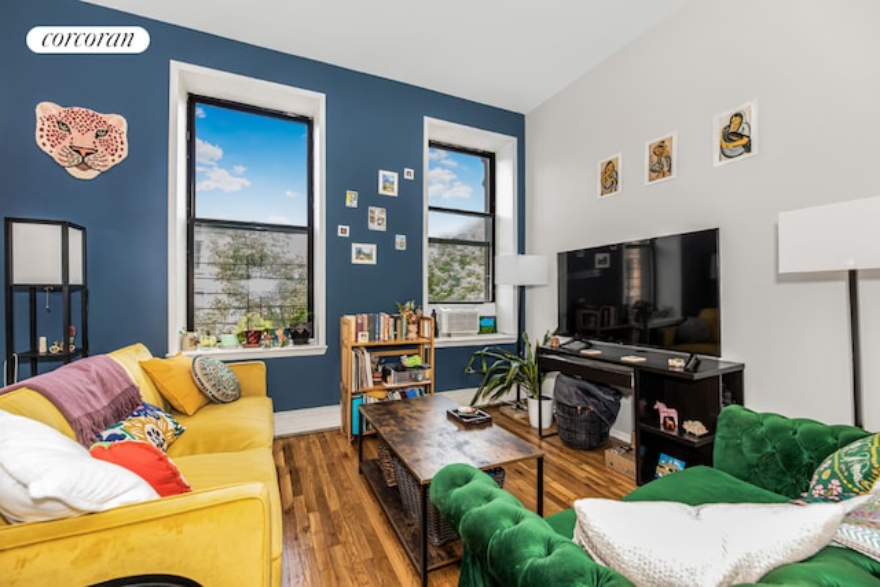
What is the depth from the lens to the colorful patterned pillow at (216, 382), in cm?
235.7
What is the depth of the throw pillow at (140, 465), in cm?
118.2
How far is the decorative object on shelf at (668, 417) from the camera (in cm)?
231.1
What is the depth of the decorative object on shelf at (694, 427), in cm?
221.7
